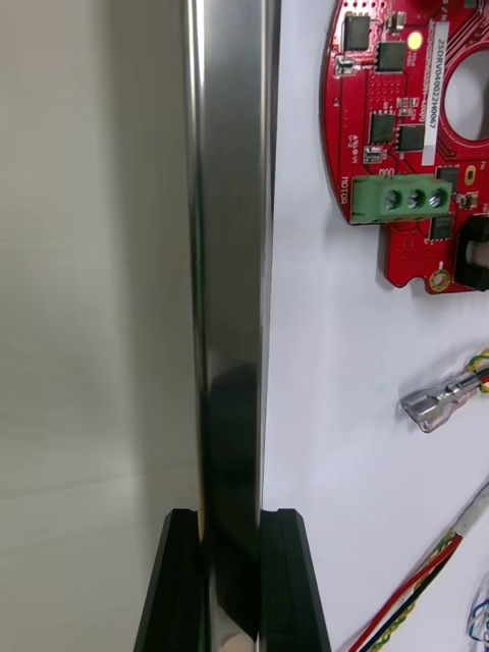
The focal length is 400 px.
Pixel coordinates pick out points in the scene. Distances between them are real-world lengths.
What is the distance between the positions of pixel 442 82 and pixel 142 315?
11.5 centimetres

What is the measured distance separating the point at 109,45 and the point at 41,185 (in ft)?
0.126

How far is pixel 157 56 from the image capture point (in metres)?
0.101

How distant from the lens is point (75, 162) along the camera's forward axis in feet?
0.339

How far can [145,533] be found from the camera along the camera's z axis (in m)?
0.146

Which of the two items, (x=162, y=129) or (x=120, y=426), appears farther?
(x=120, y=426)

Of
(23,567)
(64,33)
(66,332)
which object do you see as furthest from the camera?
(23,567)

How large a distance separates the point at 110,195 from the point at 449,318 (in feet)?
0.424

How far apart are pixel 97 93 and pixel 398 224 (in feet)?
0.316

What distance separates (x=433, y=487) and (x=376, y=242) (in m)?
0.117

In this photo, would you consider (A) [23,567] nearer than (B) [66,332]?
No

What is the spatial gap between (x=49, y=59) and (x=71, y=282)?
2.15 inches

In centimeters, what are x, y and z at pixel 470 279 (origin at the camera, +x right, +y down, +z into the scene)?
(8.0, -1.6, 13.6)

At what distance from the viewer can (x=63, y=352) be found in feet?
0.387

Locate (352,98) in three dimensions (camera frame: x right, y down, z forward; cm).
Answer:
(3.4, -6.6, 11.5)

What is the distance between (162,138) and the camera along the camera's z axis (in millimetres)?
107

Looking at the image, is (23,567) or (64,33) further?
(23,567)

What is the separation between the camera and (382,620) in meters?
0.202

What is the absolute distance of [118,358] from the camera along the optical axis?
123 mm

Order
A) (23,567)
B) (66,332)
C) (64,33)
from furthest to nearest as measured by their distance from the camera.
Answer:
(23,567), (66,332), (64,33)

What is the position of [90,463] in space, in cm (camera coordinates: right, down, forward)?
(-4.8, 4.5, 13.1)

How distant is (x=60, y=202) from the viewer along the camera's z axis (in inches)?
4.15

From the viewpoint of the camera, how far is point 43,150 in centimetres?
10.1
